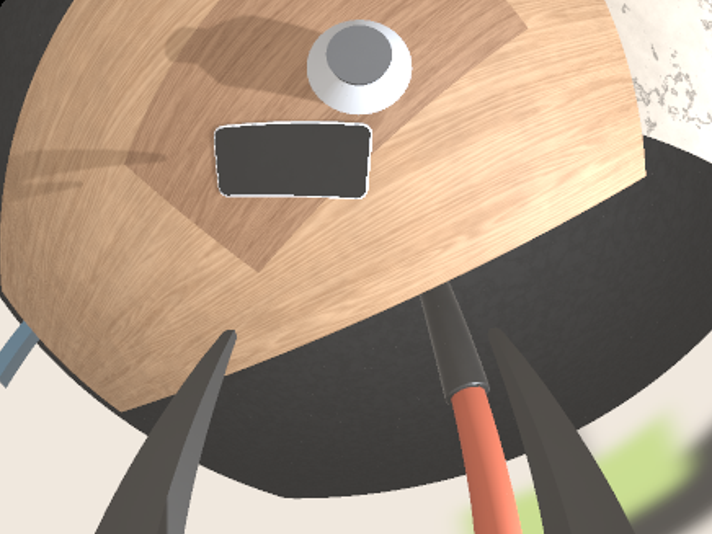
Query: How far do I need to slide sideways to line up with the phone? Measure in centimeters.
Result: Best guess: 6.5 centimeters left.
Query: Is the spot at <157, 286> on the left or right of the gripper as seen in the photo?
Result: I'm going with left.
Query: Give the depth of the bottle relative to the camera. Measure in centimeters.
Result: The bottle sits about 10.3 centimeters away.
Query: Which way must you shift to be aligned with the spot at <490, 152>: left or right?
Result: Easy: right.
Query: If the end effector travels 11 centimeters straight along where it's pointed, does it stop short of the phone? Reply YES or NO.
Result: YES
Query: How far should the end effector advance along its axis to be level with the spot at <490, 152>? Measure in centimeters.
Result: 20.5 centimeters forward.
